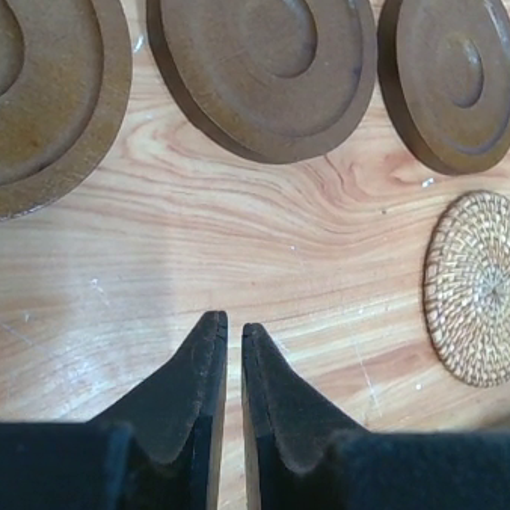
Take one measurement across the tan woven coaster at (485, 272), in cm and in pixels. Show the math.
Physical size ≈ 10.6 cm
Opposite edges: (483, 192), (483, 385)
Size in pixels = 385 − 192 = 193 px
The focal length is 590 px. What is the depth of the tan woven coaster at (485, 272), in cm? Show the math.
Distance = focal length × physical size / size in pixels = 590 × 10.6 / 193 = 32.4 cm
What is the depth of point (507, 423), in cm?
33.6
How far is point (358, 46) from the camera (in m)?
0.26
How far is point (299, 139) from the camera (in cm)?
23.9
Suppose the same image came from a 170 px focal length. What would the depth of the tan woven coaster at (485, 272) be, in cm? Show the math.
Distance = focal length × physical size / size in pixels = 170 × 10.6 / 193 = 9.3 cm
